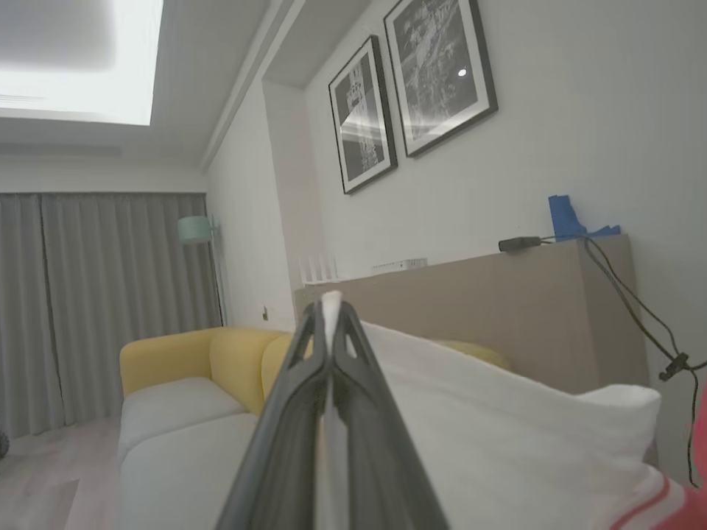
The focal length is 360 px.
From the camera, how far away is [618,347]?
2.748 feet

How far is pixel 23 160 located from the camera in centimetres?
286.3

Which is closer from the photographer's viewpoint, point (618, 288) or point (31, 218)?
point (618, 288)

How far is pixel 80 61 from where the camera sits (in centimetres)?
219.1

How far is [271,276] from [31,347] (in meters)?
2.261

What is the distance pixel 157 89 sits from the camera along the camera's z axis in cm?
243.8

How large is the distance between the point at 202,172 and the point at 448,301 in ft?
10.912

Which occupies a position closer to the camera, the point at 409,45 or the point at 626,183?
the point at 626,183

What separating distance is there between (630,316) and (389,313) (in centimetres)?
70.7

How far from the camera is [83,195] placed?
10.212 ft

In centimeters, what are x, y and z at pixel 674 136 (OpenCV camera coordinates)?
(74.7, -30.0, 87.2)

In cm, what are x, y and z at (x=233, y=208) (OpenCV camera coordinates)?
(-97.4, -45.7, 286.6)

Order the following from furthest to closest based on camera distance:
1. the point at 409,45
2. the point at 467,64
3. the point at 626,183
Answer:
the point at 409,45 → the point at 467,64 → the point at 626,183

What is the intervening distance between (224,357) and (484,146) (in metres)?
1.843

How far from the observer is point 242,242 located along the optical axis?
2.736 metres

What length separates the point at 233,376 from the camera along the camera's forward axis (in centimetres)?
201.0

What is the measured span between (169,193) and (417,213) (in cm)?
289.8

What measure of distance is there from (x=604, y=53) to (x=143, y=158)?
3.579 meters

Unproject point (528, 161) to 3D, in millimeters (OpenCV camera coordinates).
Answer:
(545, -323, 1172)

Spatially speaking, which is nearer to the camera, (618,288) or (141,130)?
(618,288)

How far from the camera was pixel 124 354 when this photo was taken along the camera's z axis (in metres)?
2.445

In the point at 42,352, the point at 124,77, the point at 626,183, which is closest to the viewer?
the point at 626,183

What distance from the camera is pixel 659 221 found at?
90.4 cm
